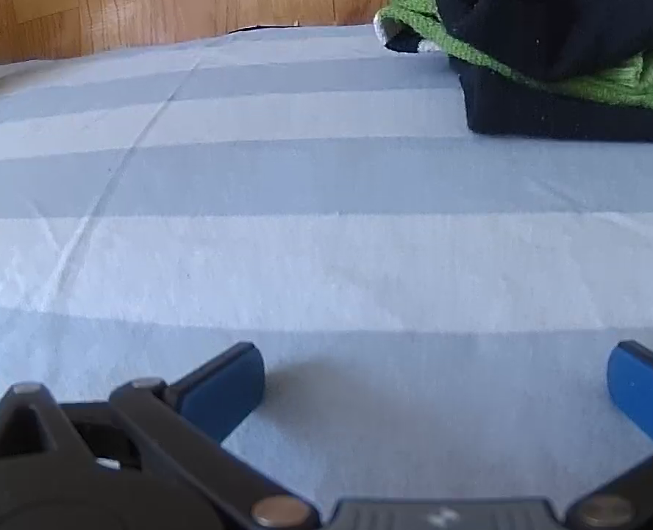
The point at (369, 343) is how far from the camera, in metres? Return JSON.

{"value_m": 0.157}

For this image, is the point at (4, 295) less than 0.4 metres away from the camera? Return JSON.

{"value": true}

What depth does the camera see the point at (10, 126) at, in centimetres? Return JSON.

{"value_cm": 34.3}

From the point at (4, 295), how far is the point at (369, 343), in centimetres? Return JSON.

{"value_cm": 15.4}

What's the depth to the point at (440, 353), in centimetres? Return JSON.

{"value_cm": 15.1}

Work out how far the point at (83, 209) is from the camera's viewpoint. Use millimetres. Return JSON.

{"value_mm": 238}

